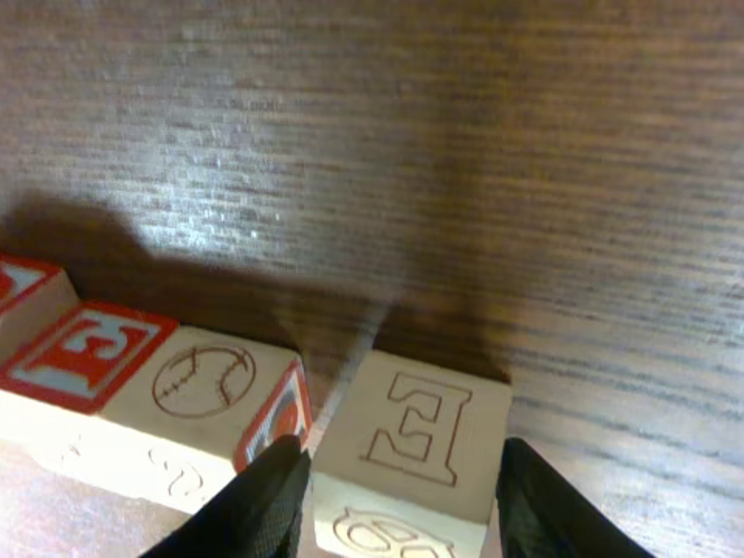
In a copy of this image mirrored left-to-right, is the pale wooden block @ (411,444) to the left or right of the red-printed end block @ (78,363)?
left
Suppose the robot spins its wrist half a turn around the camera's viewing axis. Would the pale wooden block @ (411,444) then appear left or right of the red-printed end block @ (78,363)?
left
